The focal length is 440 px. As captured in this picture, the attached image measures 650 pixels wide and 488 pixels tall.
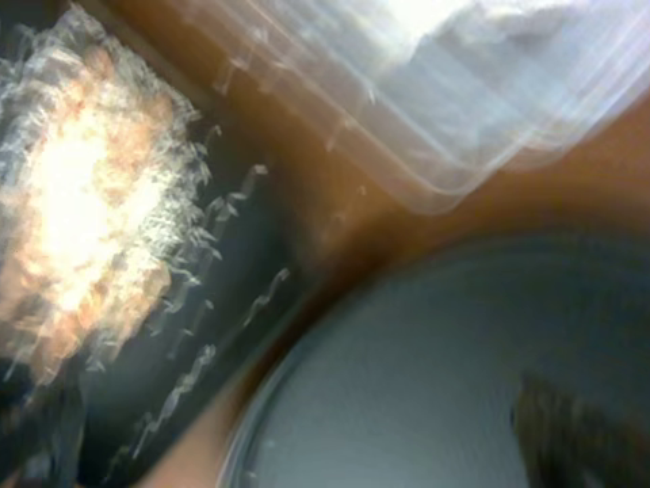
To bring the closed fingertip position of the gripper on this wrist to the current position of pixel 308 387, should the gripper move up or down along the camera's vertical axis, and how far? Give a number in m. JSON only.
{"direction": "down", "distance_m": 0.048}

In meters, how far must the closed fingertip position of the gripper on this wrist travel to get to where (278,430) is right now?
0.177

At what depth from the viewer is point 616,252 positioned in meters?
0.250

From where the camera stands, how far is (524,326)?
25.6cm

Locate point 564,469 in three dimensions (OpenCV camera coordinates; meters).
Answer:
(0.045, 0.042, 0.084)

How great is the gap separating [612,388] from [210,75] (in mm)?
292

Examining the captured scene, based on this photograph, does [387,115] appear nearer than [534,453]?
No

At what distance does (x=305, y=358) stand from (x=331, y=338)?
0.74 inches

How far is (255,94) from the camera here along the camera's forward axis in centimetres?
23.7

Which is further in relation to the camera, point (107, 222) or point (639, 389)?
point (639, 389)

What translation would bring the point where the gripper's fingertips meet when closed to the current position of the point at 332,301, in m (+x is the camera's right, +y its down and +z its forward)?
(0.010, -0.001, 0.155)

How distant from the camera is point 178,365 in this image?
9.66 inches

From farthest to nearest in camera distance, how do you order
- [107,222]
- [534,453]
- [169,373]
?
[169,373], [107,222], [534,453]

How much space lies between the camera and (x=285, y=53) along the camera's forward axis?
23.6 centimetres

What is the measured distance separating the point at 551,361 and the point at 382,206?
134mm

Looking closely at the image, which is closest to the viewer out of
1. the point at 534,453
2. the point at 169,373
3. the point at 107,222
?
the point at 534,453

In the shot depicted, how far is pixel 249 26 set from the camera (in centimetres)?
23.3

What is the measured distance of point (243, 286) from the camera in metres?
0.244

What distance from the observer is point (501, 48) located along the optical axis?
237 mm

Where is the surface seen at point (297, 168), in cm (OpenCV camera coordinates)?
(-1.6, -4.1, 24.2)

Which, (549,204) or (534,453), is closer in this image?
(534,453)

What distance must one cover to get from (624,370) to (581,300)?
51 mm

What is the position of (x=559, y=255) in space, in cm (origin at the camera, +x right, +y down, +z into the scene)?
(13.1, 0.6, 25.1)

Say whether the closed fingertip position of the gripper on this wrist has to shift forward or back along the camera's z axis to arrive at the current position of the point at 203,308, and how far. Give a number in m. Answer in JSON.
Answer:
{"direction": "forward", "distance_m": 0.148}

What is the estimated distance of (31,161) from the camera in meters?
0.225

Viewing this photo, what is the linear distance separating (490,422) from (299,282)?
0.459ft

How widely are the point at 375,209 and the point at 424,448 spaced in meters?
0.143
